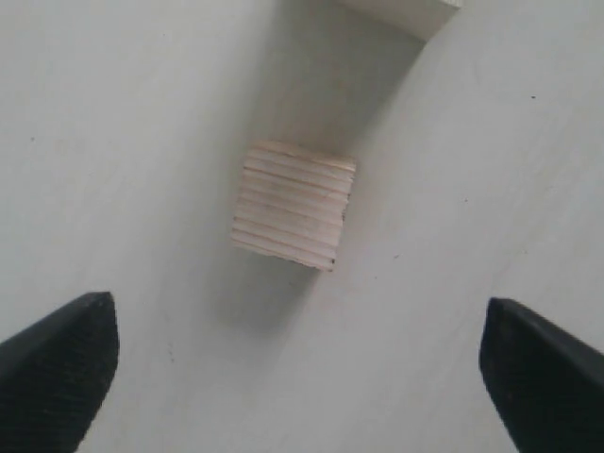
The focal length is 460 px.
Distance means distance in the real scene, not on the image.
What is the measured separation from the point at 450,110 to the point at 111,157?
0.189m

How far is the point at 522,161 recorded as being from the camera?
0.240 meters

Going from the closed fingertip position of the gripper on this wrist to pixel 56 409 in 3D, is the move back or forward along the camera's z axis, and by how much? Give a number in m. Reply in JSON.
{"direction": "back", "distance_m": 0.027}

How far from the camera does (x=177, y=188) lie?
26.6 cm

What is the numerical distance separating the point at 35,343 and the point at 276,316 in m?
0.192

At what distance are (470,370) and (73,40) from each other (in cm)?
28.7

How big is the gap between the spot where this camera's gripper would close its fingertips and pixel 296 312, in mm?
154

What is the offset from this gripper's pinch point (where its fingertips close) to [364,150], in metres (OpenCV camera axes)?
(0.033, -0.061, 0.129)

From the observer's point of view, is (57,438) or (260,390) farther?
(260,390)

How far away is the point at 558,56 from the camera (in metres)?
0.229

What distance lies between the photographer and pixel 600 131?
23.3 centimetres

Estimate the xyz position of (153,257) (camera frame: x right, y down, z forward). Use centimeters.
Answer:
(-8.7, 3.1, 27.6)

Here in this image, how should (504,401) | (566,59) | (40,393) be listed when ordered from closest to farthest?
(40,393) → (504,401) → (566,59)

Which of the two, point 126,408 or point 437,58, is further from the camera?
point 126,408

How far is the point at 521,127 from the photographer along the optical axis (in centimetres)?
23.7

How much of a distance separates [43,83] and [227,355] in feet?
0.621

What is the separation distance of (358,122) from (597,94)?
0.383 feet

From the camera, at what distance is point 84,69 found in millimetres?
261

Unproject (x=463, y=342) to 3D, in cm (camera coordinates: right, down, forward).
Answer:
(9.1, 7.6, 26.1)

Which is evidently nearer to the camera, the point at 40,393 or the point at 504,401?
the point at 40,393

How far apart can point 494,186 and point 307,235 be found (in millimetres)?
107

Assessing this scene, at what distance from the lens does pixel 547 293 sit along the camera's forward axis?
250 millimetres

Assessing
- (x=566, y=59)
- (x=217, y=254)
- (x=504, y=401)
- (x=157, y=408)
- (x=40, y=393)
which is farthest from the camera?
(x=157, y=408)

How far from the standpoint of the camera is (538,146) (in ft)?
0.780

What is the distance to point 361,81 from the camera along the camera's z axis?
242mm

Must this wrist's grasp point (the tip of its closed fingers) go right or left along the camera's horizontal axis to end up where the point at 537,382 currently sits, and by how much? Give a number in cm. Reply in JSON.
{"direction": "right", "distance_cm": 4.7}

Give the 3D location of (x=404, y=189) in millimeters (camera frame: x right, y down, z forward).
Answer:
(56, -9, 250)
